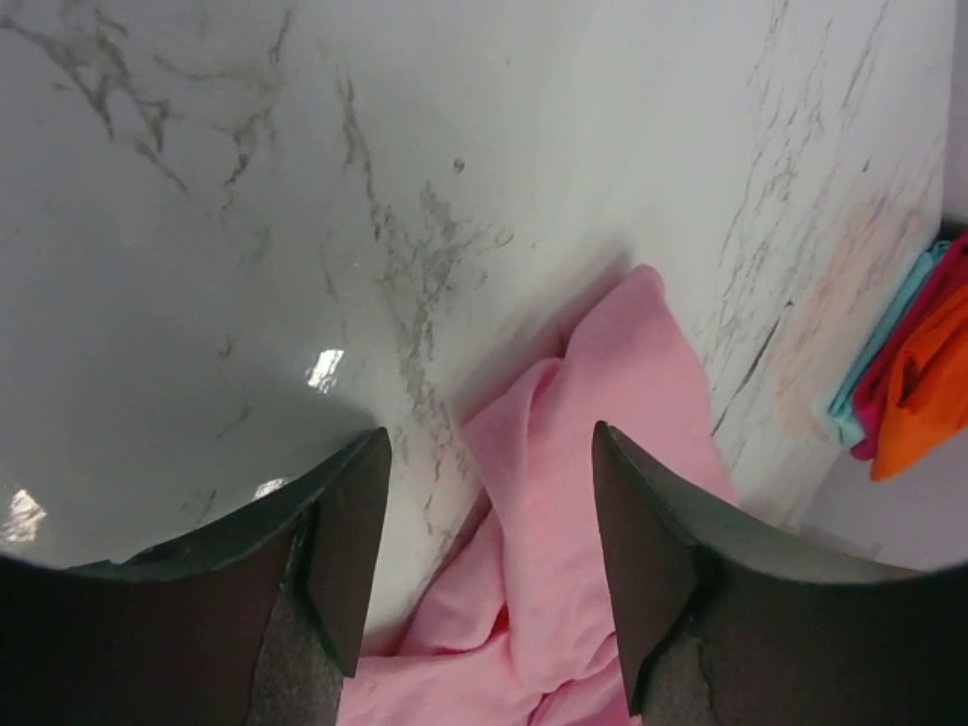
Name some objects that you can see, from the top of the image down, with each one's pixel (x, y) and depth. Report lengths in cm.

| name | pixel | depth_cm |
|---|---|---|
| pink cloth | [870, 398] | 54.9 |
| orange cloth | [926, 406] | 51.8 |
| light blue cloth | [841, 415] | 56.7 |
| pink cloth | [518, 629] | 22.4 |

